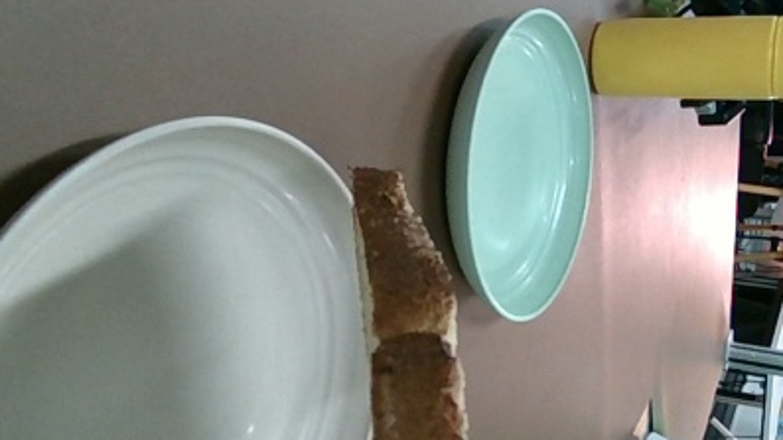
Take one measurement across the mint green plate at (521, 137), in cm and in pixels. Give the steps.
True size ≈ 19.6 cm
Edge pixels: (507, 317), (532, 11)
Size in pixels = √((532 - 507)² + (317 - 11)²) = 307 px
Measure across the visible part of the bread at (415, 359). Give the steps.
True size ≈ 1.6 cm
Edge pixels: (372, 363), (456, 357)
Size in pixels = √((456 - 372)² + (363 - 357)²) = 84 px
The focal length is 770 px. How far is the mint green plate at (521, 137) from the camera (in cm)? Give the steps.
Depth = focal length · true size / size in pixels = 770 · 19.6 / 307 = 49.2 cm
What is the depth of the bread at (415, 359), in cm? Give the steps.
Depth = focal length · true size / size in pixels = 770 · 1.6 / 84 = 14.7 cm
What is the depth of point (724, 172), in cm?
135.0
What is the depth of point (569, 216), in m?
0.58
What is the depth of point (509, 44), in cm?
48.0
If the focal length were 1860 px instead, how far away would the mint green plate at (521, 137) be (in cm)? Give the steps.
Depth = focal length · true size / size in pixels = 1860 · 19.6 / 307 = 118.7 cm
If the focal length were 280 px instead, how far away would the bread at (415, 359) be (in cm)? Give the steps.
Depth = focal length · true size / size in pixels = 280 · 1.6 / 84 = 5.3 cm
